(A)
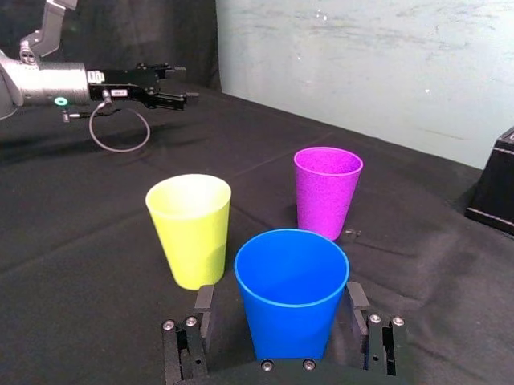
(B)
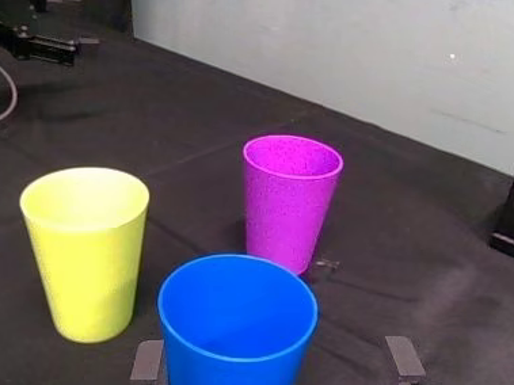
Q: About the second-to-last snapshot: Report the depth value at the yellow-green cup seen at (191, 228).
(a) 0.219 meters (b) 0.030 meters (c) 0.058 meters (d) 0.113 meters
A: (a)
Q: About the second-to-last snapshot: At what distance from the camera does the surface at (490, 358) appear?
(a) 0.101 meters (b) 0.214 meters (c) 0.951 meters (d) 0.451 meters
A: (b)
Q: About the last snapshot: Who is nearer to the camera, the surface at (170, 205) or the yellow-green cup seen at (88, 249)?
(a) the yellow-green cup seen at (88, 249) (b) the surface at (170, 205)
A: (a)
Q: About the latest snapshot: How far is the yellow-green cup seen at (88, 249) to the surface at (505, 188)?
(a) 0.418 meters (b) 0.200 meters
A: (a)
